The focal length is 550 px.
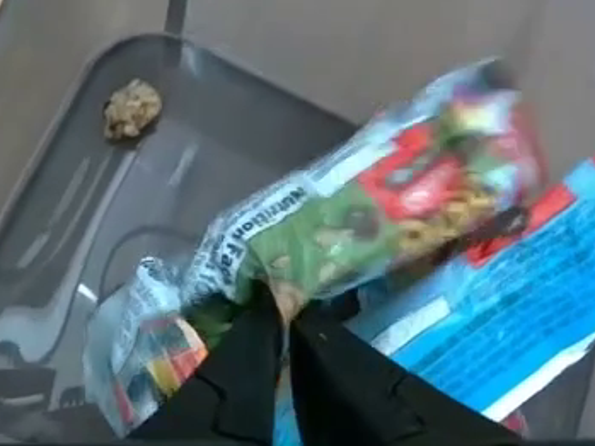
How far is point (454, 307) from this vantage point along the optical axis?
0.132 m

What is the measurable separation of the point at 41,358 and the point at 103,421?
0.023 m

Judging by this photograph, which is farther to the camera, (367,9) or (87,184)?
(367,9)

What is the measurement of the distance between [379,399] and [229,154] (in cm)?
10.9

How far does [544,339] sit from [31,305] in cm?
12.9

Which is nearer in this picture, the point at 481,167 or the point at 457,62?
the point at 481,167

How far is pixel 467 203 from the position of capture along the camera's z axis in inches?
4.47

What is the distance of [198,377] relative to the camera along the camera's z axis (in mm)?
72

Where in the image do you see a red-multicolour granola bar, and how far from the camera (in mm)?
(392,203), 109 mm

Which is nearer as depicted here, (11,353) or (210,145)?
(11,353)

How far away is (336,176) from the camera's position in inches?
4.33

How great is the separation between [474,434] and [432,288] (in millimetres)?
71

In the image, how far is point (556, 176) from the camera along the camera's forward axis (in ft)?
0.644

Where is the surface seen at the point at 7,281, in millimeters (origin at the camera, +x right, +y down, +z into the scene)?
(-78, 16, 139)

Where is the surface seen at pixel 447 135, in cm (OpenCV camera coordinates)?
(3.0, -1.8, 11.6)

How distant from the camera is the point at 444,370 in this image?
128mm

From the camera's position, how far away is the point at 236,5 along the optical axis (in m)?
0.174

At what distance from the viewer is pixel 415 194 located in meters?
0.111
